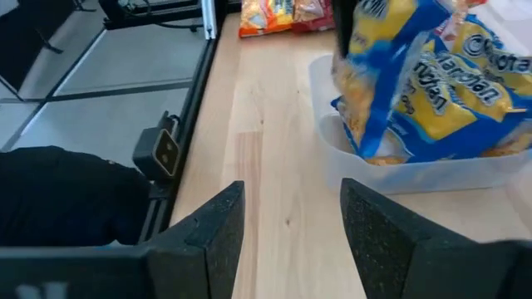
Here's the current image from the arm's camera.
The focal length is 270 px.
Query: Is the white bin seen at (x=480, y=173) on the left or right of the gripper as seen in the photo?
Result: right
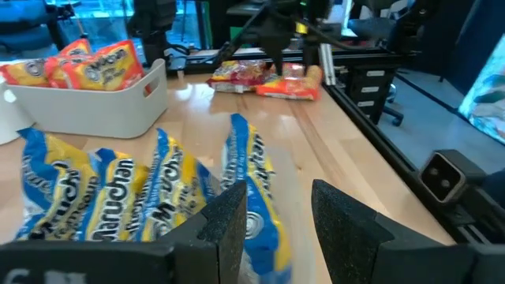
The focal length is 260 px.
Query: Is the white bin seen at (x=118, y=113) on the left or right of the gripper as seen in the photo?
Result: left
